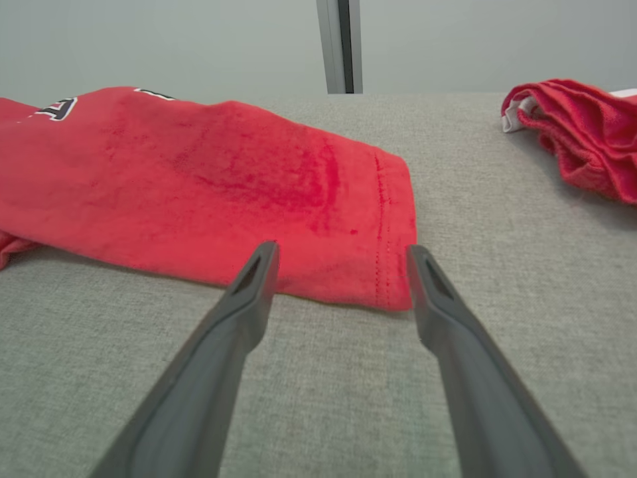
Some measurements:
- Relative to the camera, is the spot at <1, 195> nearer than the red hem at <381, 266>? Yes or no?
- no
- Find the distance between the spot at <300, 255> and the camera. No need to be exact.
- The spot at <300, 255> lies at roughly 15cm from the camera.
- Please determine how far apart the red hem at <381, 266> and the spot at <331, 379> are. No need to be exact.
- The real-world distance between the red hem at <381, 266> and the spot at <331, 379> is approximately 5cm.
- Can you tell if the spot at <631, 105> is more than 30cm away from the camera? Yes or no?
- no
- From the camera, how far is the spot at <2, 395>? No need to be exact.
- The spot at <2, 395> lies at roughly 14cm from the camera.
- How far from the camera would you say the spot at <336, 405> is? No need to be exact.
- Measured from the camera, the spot at <336, 405> is 12cm away.
